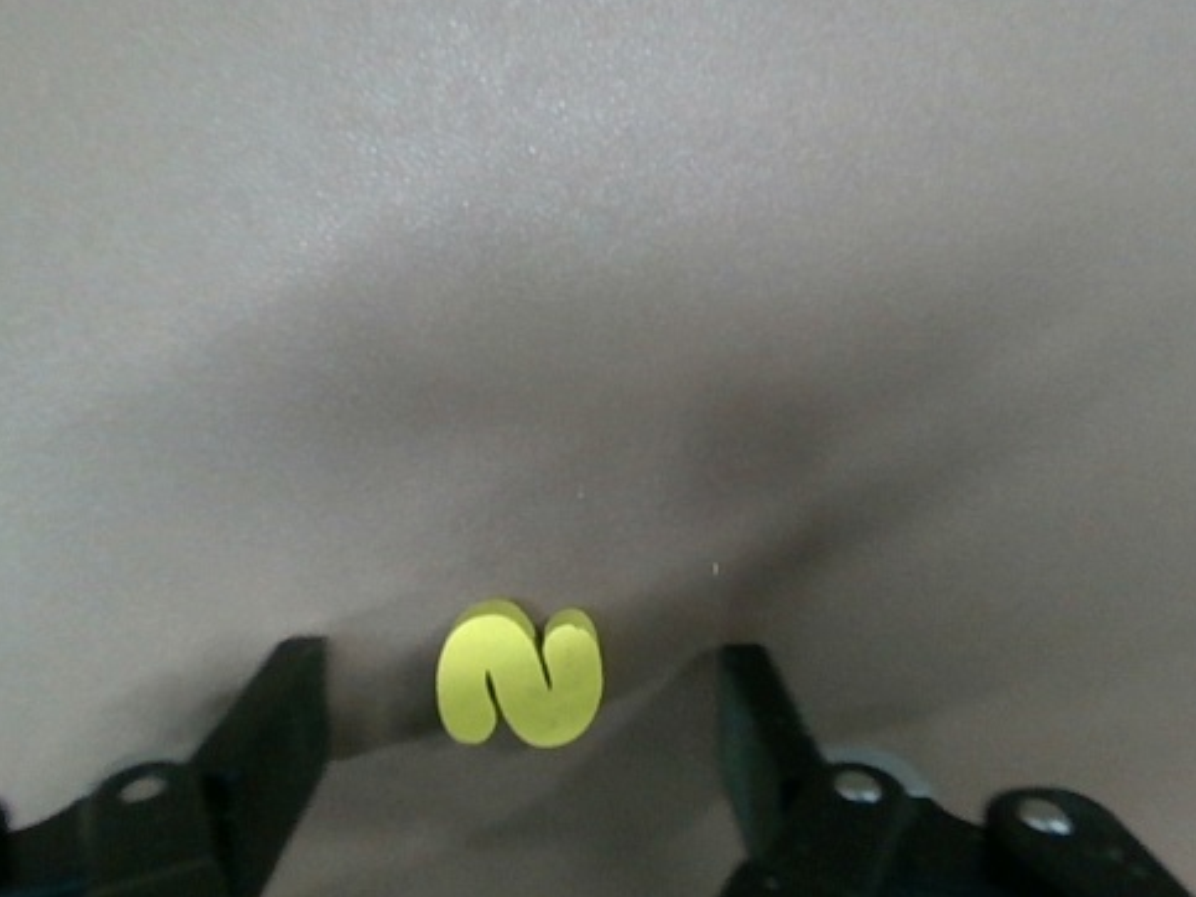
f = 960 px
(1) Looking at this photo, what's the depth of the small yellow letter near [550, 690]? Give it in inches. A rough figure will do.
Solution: 6 inches
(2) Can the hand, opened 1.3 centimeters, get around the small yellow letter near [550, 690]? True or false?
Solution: False
